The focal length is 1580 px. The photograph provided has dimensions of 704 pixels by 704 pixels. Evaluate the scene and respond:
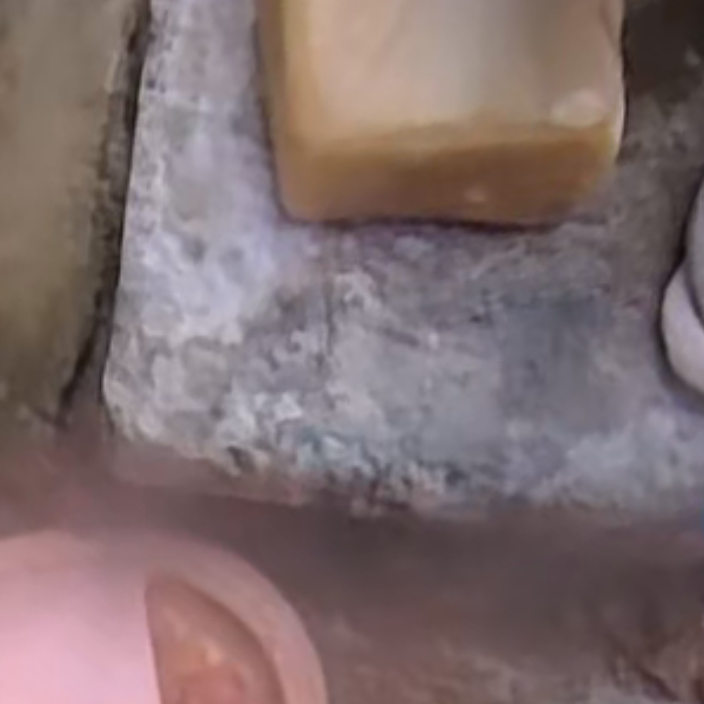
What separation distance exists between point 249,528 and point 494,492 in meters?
0.097

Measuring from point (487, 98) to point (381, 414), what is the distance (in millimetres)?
96

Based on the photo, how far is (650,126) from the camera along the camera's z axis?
0.515 metres

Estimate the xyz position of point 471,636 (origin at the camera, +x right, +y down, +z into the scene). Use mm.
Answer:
(40, 96, 533)

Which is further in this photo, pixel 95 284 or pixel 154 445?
pixel 95 284

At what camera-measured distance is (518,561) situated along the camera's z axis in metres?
0.529

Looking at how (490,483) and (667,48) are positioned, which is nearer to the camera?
(490,483)

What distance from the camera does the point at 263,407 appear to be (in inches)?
18.55

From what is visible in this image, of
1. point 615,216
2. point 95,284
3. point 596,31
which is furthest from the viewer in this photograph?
point 95,284

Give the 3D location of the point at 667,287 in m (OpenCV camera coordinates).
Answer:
(0.094, -0.019, 0.489)

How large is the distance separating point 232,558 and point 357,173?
140 millimetres

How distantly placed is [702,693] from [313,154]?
226mm

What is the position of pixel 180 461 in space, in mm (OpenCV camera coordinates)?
(-52, 33, 477)

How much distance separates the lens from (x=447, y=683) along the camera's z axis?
1.754ft

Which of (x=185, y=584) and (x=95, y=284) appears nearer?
(x=185, y=584)

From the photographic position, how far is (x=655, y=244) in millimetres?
496

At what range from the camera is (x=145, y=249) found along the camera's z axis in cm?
49.0

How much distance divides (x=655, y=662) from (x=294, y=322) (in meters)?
0.171

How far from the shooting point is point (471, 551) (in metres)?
0.531

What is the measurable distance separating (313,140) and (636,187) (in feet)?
0.365

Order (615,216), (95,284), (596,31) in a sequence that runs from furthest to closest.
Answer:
(95,284)
(615,216)
(596,31)

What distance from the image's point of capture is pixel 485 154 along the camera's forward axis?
1.496 feet

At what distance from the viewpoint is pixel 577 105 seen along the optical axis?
452 millimetres
